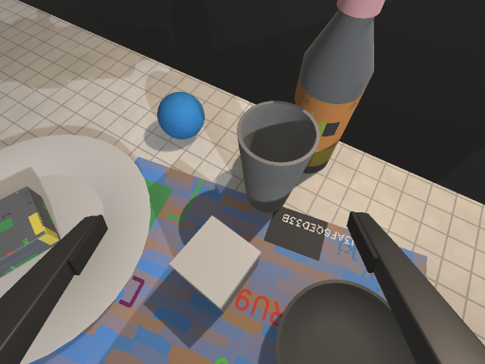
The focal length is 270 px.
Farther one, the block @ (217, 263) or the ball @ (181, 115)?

ball

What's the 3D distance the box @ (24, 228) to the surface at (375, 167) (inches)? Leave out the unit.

15.1

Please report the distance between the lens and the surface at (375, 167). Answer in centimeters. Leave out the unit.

33.1

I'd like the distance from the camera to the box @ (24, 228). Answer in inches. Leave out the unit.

10.2

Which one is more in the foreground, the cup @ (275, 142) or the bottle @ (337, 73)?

bottle

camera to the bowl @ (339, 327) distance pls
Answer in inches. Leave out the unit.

9.5

